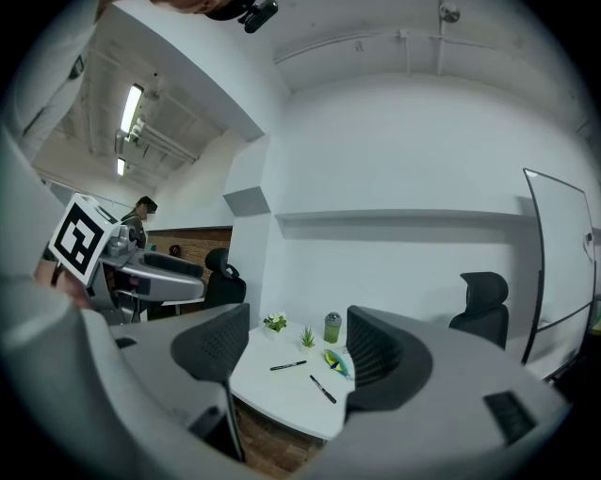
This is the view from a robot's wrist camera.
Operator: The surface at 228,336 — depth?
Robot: 65 mm
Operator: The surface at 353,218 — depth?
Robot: 917 mm
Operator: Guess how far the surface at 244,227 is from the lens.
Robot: 1084 mm
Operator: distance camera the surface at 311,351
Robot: 516 mm
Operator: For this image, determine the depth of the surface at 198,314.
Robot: 61 mm
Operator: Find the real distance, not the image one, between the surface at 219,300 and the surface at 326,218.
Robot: 934 mm
